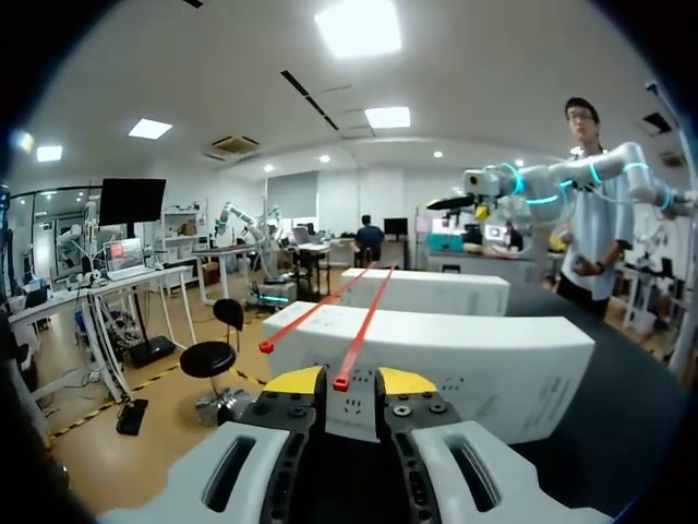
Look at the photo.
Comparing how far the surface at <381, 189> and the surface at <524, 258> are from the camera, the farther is the surface at <381, 189>.
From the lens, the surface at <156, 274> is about 1.1m away.
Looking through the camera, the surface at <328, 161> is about 4.5m away.
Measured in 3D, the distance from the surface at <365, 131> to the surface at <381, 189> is 1.8m.
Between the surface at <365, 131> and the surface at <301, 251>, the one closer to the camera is the surface at <301, 251>.
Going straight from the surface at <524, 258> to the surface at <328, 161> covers 4.2m.
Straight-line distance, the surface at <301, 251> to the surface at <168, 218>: 3.1m.
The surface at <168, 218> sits 3.2m from the camera.
